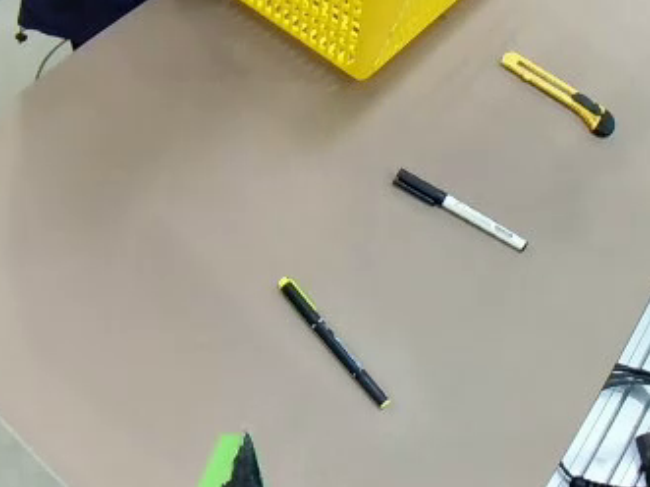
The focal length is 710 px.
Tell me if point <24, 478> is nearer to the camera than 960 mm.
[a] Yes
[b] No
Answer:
[b] No
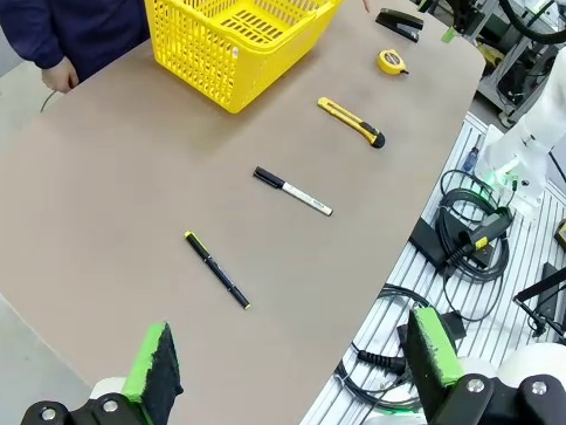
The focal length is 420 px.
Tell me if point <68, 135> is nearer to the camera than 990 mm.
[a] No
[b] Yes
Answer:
[b] Yes
